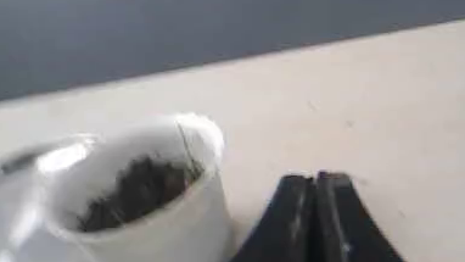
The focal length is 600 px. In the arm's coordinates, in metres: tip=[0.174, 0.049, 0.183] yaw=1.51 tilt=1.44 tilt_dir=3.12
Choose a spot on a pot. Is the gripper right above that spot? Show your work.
Pot: pixel (153, 222)
Where the gripper would land: below the image
Error right in the image ≈ -0.136 m
Error up in the image ≈ 0.176 m
Image right, in the arm's axes = (cos(yaw), sin(yaw)) = (cos(1.51), sin(1.51)) = (0.061, 0.998)
Image up, in the arm's axes = (-sin(yaw), cos(yaw)) = (-0.998, 0.061)
Move = error right × image right + error up × image up = -0.136 × (0.061, 0.998) + 0.176 × (-0.998, 0.061) = (-0.184, -0.125) m
Goal = tip + move = (0.174, 0.049) + (-0.184, -0.125) = (-0.010, -0.076) m
Length of the move = √((-0.184)² + (-0.125)²) = 0.222 m
Lined up (within 0.02 m)? 0.222 ≥ 0.02, so no
